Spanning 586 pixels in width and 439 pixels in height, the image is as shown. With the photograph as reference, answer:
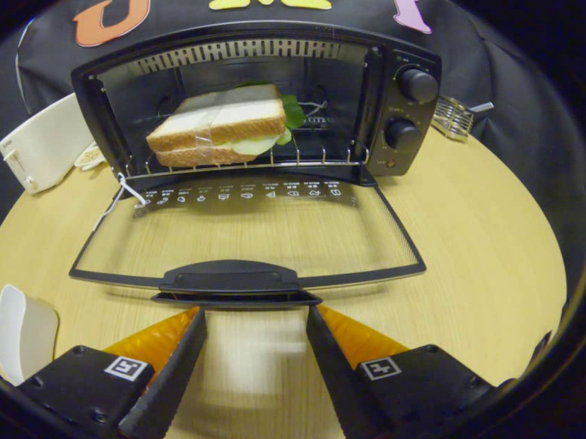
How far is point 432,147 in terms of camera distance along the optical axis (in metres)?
0.355

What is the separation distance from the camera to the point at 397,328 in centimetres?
14.6

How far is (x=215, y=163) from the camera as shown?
6.29 inches

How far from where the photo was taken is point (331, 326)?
116 mm

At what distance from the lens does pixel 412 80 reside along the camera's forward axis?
0.137m

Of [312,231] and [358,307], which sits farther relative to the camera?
[312,231]

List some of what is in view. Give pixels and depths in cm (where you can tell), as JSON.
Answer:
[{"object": "toaster oven", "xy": [404, 110], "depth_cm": 17.4}, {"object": "sandwich", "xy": [218, 127], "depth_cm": 14.1}, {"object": "plate", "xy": [24, 331]}, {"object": "clear glass door", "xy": [245, 235]}, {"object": "table", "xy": [471, 246]}]

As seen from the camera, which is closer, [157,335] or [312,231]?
[157,335]

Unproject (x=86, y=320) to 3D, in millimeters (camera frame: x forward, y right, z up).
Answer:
(121, -186, -111)

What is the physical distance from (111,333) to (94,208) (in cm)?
20.5

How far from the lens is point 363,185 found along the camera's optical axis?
22.7cm

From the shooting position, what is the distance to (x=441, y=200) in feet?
0.836

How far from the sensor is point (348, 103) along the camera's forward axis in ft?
0.676

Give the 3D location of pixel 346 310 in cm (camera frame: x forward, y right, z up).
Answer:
(15.9, 4.3, -7.9)

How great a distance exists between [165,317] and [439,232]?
28.6 cm

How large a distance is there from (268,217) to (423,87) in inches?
8.31

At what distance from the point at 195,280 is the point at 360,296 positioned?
0.125 m

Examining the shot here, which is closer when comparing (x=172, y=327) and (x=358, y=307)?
(x=172, y=327)
